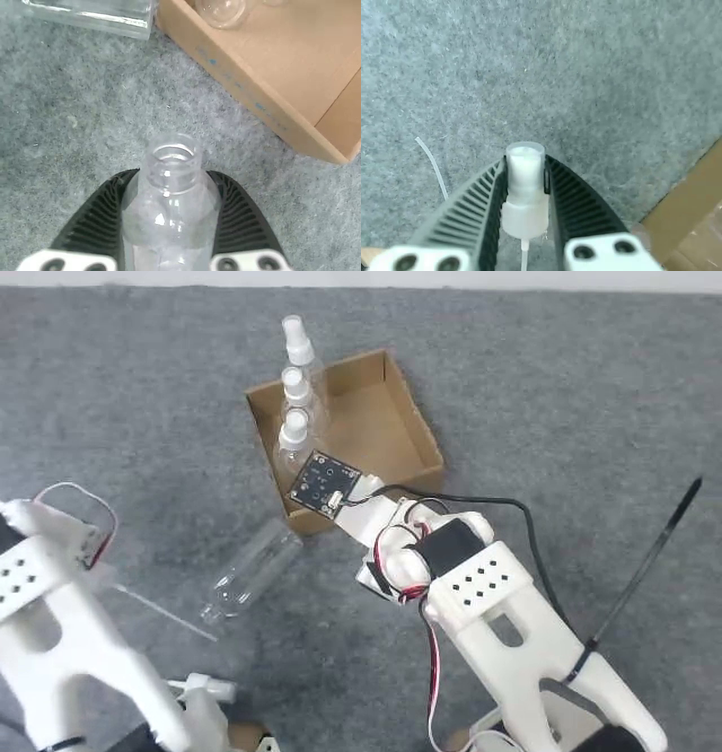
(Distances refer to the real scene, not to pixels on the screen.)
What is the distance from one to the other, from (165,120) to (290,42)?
120mm

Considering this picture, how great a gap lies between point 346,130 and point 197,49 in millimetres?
123

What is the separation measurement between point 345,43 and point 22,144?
0.875ft

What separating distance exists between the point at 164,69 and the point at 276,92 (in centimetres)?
8.5

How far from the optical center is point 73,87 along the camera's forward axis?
18.1 cm

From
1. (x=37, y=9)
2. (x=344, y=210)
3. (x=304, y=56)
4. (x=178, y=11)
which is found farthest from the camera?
(x=344, y=210)

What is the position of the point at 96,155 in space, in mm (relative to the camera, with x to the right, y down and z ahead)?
(-66, 14, 188)

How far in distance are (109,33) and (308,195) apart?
0.212 metres

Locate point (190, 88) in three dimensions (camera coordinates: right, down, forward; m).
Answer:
(0.003, -0.037, 0.197)

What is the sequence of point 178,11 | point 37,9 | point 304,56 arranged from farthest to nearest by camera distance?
point 304,56, point 37,9, point 178,11

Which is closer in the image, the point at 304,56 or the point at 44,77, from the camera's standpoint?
the point at 44,77

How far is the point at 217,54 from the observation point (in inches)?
5.92

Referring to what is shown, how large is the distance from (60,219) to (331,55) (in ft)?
0.828

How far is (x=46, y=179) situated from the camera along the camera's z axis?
0.601 ft

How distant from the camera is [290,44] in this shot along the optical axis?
20.7cm

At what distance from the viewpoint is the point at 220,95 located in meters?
0.202

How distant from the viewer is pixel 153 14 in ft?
0.610

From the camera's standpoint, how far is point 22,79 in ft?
0.572

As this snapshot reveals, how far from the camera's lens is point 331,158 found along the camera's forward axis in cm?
16.9

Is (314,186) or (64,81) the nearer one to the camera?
(64,81)

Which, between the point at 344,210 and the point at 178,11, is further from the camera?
the point at 344,210

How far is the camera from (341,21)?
214 millimetres

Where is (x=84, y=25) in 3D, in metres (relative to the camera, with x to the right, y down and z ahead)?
(-0.070, -0.077, 0.178)
